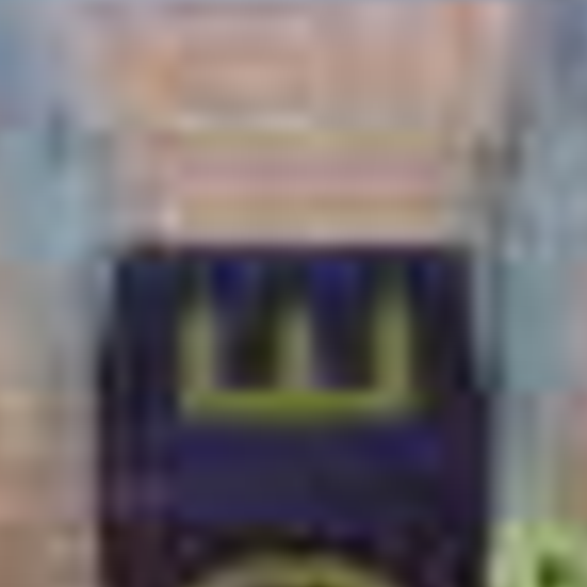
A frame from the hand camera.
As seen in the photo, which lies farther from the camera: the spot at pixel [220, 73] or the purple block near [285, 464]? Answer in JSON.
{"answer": "spot at pixel [220, 73]"}

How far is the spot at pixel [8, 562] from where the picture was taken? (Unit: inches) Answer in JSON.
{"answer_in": 9.5}

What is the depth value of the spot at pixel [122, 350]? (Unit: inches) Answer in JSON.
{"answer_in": 7.2}

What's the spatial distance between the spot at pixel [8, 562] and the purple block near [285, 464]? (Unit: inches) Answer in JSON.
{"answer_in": 3.1}

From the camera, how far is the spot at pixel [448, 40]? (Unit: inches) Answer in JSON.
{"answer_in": 13.7}

